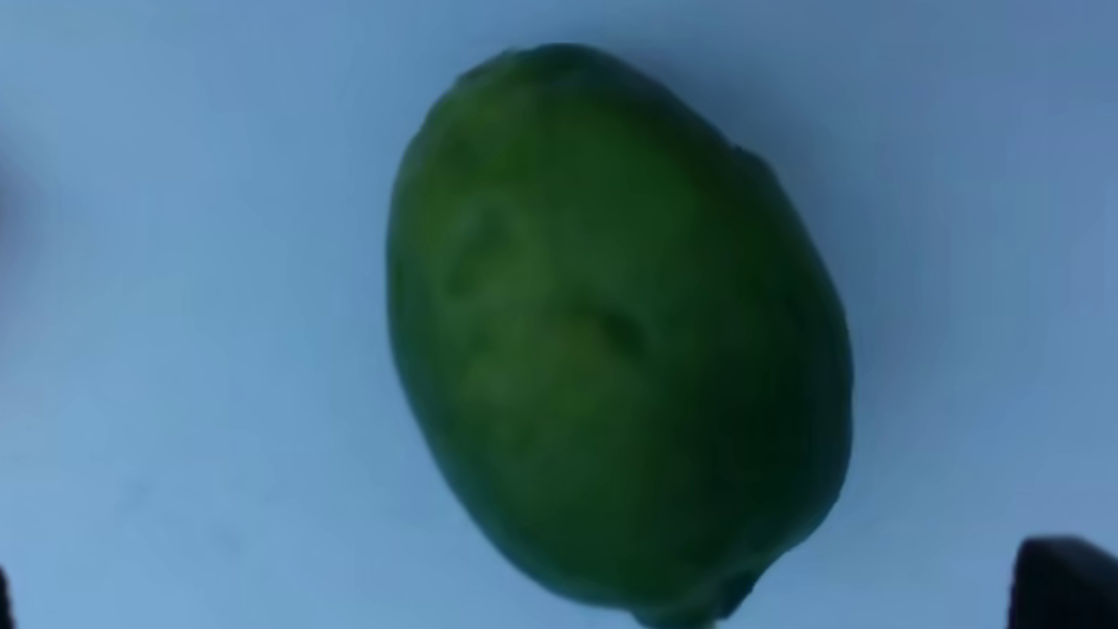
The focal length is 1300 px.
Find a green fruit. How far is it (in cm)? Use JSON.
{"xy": [623, 356], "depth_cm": 16.7}
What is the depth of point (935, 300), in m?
0.231
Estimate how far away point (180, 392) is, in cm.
24.3
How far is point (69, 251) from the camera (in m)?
0.245
